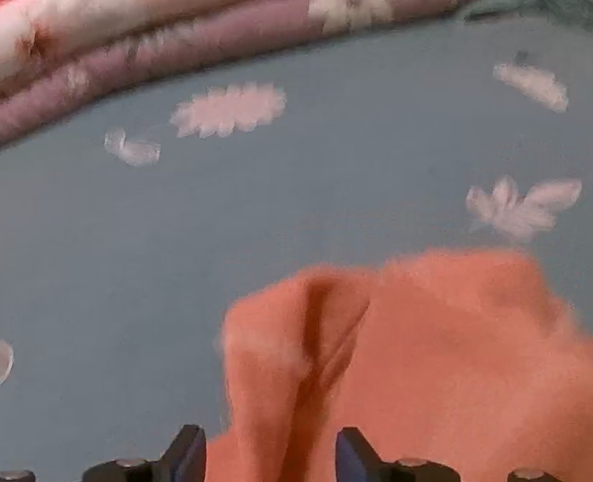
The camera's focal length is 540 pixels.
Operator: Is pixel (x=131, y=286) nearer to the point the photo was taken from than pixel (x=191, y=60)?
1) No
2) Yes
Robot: 2
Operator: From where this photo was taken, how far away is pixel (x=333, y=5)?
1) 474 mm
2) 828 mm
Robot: 2
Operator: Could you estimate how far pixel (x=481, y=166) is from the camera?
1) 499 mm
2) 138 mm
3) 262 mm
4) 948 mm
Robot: 1
